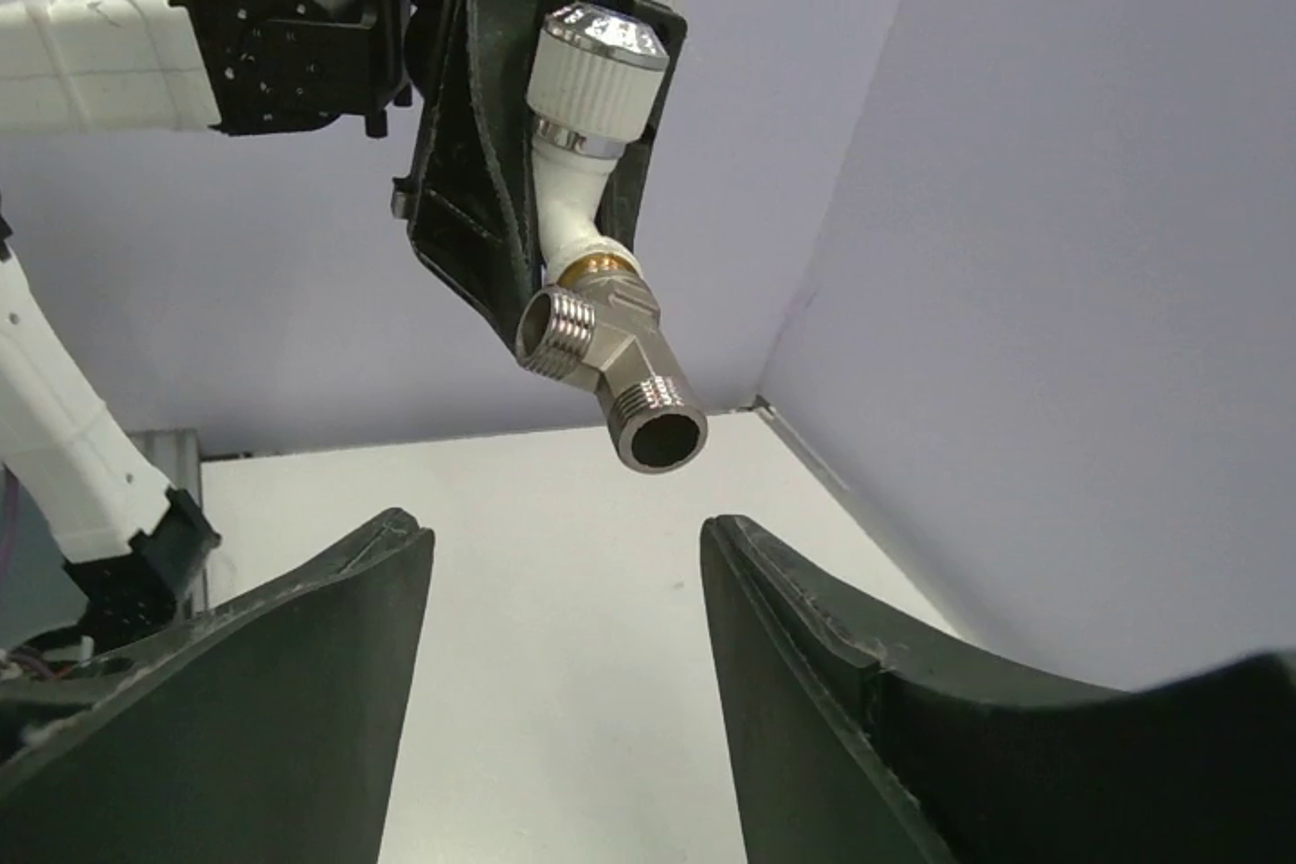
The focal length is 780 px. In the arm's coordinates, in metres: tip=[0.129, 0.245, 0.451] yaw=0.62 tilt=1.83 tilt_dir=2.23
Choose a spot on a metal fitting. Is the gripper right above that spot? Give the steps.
Metal fitting: at (591, 342)
Spot straight below the gripper: below the picture
Error right in the picture ≈ 0.003 m
Error up in the picture ≈ 0.042 m
Picture right, in the arm's axes = (cos(yaw), sin(yaw)) = (cos(0.62), sin(0.62)) = (0.814, 0.581)
Picture up, in the arm's axes = (-sin(yaw), cos(yaw)) = (-0.581, 0.814)
Move = error right × picture right + error up × picture up = 0.003 × (0.814, 0.581) + 0.042 × (-0.581, 0.814) = (-0.022, 0.036) m
Goal = tip + move = (0.129, 0.245) + (-0.022, 0.036) = (0.107, 0.281) m
Distance to move = √((-0.022)² + 0.036²) = 0.042 m
Lined up (within 0.02 m)? 0.042 ≥ 0.02, so no
